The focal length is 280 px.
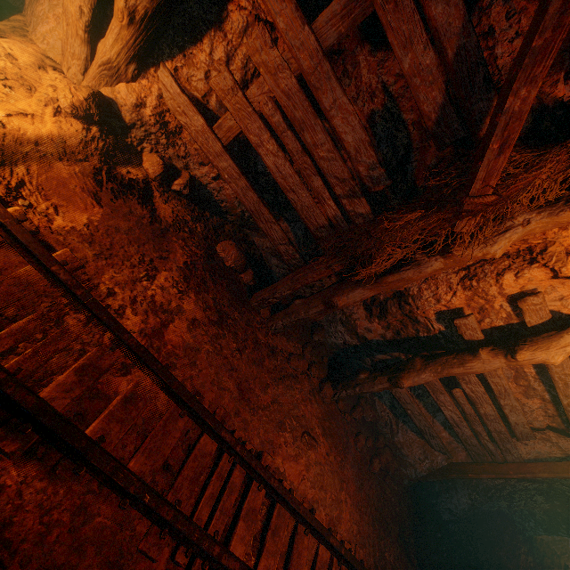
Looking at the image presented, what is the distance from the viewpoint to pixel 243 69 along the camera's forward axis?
297 centimetres

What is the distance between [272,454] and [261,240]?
2.99m

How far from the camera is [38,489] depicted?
172cm

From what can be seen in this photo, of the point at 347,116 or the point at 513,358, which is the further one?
the point at 513,358

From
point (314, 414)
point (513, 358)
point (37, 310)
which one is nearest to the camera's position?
point (37, 310)

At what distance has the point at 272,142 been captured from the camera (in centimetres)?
301

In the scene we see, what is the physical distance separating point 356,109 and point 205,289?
2.56 metres

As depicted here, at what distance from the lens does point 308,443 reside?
147 inches

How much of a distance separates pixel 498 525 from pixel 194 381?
28.1 ft

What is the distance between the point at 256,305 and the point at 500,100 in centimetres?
326

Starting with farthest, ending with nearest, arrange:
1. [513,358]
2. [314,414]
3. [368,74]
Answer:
[314,414]
[513,358]
[368,74]

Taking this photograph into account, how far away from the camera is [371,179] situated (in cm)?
293

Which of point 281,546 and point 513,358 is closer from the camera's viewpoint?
point 281,546

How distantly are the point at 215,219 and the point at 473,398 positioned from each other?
4685mm

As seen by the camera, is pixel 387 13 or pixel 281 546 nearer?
pixel 387 13

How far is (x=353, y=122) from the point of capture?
2703 mm

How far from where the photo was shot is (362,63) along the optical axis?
2.70 meters

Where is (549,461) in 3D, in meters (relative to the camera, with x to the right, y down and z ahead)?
(4.14, 2.77, 4.47)

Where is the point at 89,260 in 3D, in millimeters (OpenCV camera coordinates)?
(-1714, -215, 2498)

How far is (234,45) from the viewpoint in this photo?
284 centimetres

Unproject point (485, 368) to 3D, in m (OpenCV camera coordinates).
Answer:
(2.45, 1.02, 3.48)

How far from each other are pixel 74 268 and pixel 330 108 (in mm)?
2675

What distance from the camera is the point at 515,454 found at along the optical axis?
471 cm
